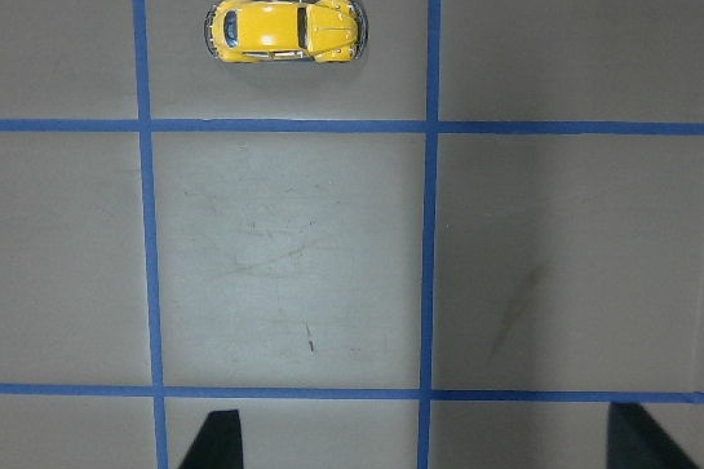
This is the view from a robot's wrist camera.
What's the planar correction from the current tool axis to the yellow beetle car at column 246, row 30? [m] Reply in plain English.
The alignment correction needed for the yellow beetle car at column 246, row 30 in the gripper frame is 0.111 m to the left and 0.156 m up.
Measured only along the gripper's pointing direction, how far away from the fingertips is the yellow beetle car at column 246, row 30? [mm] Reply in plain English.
The along-axis distance from the fingertips to the yellow beetle car at column 246, row 30 works out to 311 mm.
